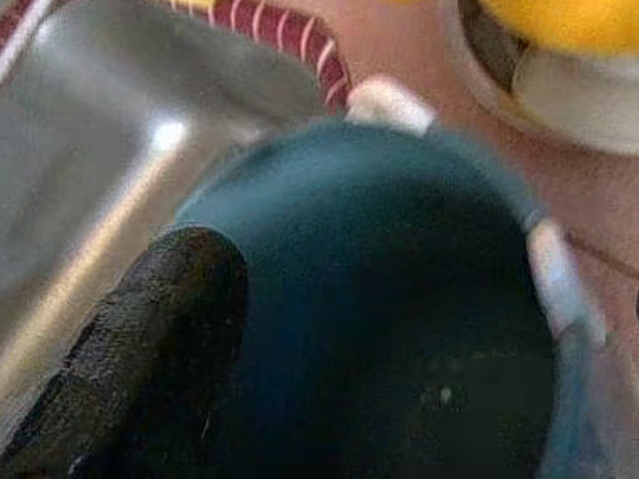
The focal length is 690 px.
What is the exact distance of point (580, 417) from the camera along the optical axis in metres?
0.076

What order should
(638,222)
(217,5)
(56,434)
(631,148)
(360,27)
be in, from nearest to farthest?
(56,434), (631,148), (638,222), (360,27), (217,5)

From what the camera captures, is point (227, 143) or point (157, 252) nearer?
point (157, 252)

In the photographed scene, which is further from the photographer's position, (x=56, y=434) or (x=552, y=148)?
(x=552, y=148)

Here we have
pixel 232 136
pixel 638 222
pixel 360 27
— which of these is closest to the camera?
pixel 638 222

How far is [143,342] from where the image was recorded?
0.237ft

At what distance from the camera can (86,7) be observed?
45.8cm

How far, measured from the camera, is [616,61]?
15.1cm

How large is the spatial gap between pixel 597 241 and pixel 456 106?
0.236 feet

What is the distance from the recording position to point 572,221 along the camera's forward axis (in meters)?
0.189

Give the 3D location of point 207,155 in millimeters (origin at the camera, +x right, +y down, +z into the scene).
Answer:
(-86, -66, 537)

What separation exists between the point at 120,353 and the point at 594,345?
0.175 ft

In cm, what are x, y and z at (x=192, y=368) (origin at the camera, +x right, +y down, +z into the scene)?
(-1.4, 1.5, 8.0)

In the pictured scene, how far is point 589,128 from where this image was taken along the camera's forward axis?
0.162 meters

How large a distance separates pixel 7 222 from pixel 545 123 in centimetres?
44.7

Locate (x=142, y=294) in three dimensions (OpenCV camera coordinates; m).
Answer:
(-0.020, 0.006, 0.081)

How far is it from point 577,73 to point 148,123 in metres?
0.422

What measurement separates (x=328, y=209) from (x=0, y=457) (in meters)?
0.090

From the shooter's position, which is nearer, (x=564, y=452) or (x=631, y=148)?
(x=564, y=452)

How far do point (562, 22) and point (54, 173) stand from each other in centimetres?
45.1

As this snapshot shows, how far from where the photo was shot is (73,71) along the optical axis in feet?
1.588

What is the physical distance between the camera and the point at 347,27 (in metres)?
0.281

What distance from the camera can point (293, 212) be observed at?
0.465 feet
